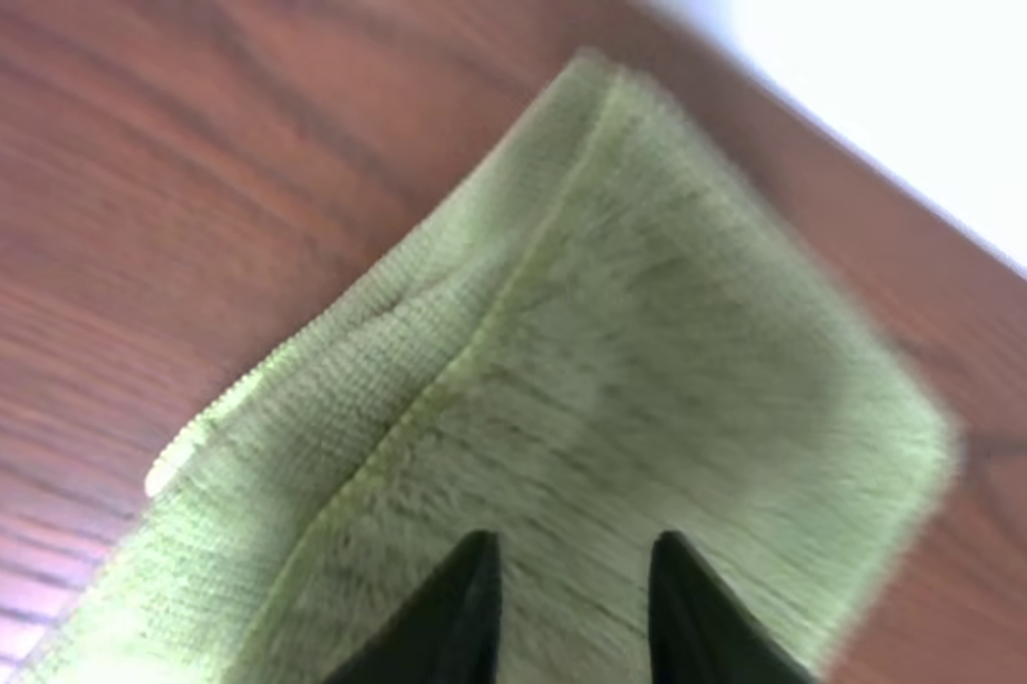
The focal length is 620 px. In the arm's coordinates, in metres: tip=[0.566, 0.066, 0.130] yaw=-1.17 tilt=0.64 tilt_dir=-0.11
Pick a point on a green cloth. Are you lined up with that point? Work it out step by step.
Green cloth: pixel (596, 377)
Spot straight below the gripper: (435, 469)
Error right in the picture ≈ 0.061 m
Error up in the picture ≈ 0.034 m
Picture right, in the arm's axes = (cos(yaw), sin(yaw)) = (cos(-1.17), sin(-1.17)) = (0.390, -0.921)
Picture up, in the arm's axes = (-sin(yaw), cos(yaw)) = (0.921, 0.390)
Move = error right × picture right + error up × picture up = 0.061 × (0.390, -0.921) + 0.034 × (0.921, 0.390) = (0.055, -0.043) m
Goal = tip + move = (0.566, 0.066) + (0.055, -0.043) = (0.621, 0.023) m
Distance to move = √(0.055² + (-0.043)²) = 0.070 m
Lined up (within 0.02 m)? 0.070 ≥ 0.02, so no
